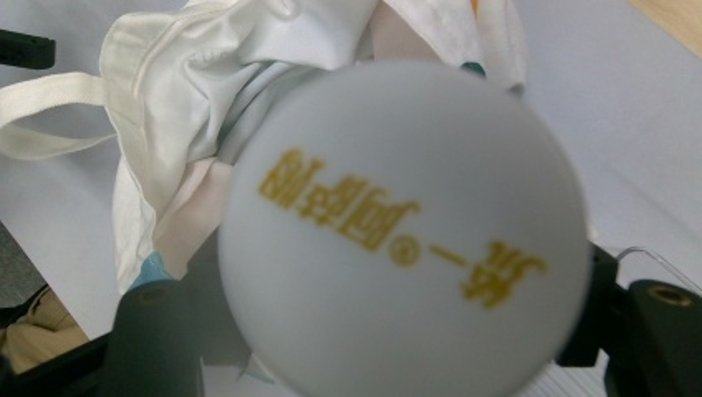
- In this picture, how far from the camera is the spot at pixel column 179, row 62? I need it in cm. Tell me briefly.
- The spot at pixel column 179, row 62 sits about 26.5 cm away.
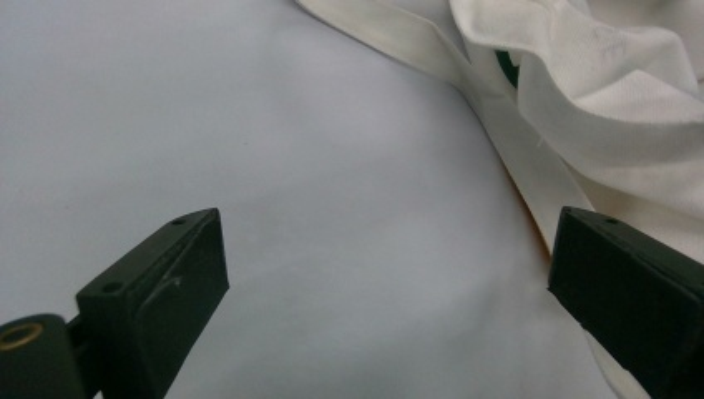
- In this picture, how far from the camera is the spot at pixel column 357, row 147? I need it in cm. Tell me briefly.
- The spot at pixel column 357, row 147 sits about 17.6 cm away.
